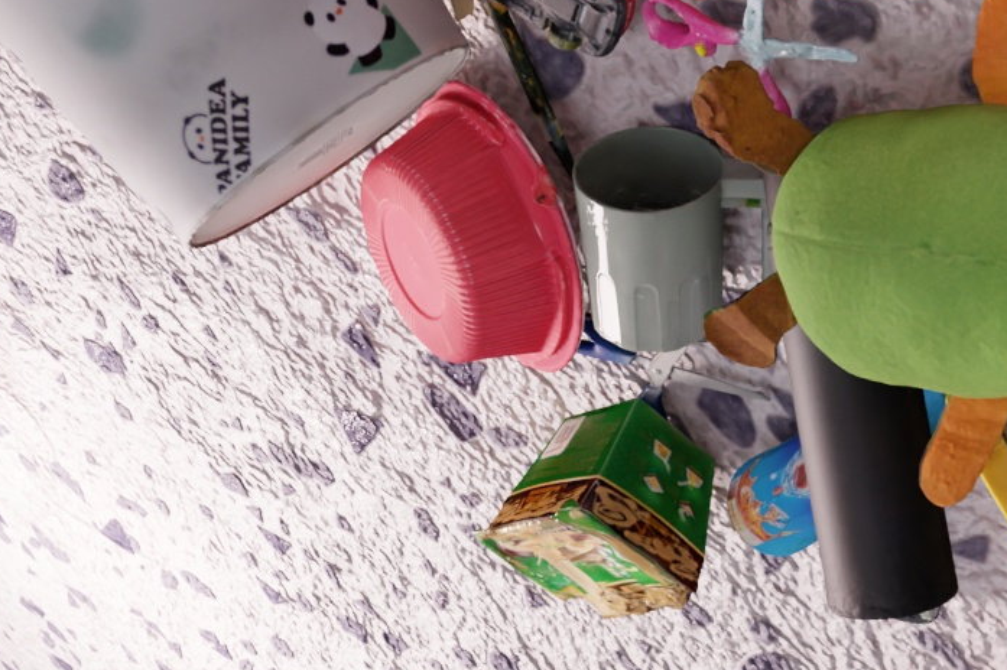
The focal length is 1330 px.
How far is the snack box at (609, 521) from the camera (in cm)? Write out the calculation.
Edges: (681, 431), (557, 596)
True span across the line of sight: about 13.4 cm
Apparent span = sqrt((681 - 557)^2 + (596 - 431)^2) = 206 px
Distance from the camera = focal length * true span / apparent span = 1330 * 13.4 / 206 = 86.5 cm
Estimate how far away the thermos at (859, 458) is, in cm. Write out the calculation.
Edges: (801, 329), (854, 618)
True span across the line of sight: about 14.8 cm
Apparent span = sqrt((854 - 801)^2 + (618 - 329)^2) = 294 px
Distance from the camera = focal length * true span / apparent span = 1330 * 14.8 / 294 = 67.0 cm
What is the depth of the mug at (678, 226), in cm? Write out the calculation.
Edges: (666, 126), (666, 352)
True span across the line of sight: about 12.7 cm
Apparent span = 352 - 126 = 226 px
Distance from the camera = focal length * true span / apparent span = 1330 * 12.7 / 226 = 74.7 cm
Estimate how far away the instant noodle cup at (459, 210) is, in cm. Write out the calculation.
Edges: (436, 91), (554, 372)
True span across the line of sight: about 18.6 cm
Apparent span = sqrt((554 - 436)^2 + (372 - 91)^2) = 305 px
Distance from the camera = focal length * true span / apparent span = 1330 * 18.6 / 305 = 81.1 cm
